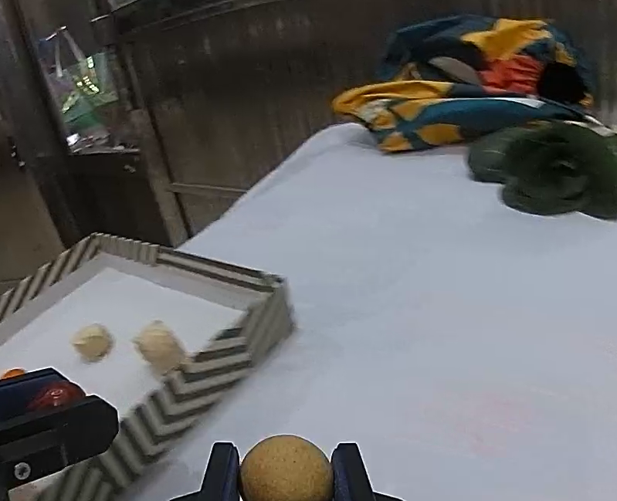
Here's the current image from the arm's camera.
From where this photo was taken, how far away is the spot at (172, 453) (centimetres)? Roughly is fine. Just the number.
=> 22
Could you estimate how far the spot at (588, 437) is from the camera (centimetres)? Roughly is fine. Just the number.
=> 19
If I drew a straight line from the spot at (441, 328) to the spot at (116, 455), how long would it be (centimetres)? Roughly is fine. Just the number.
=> 19
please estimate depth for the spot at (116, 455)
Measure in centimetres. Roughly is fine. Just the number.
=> 19
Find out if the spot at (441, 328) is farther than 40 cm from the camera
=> No.
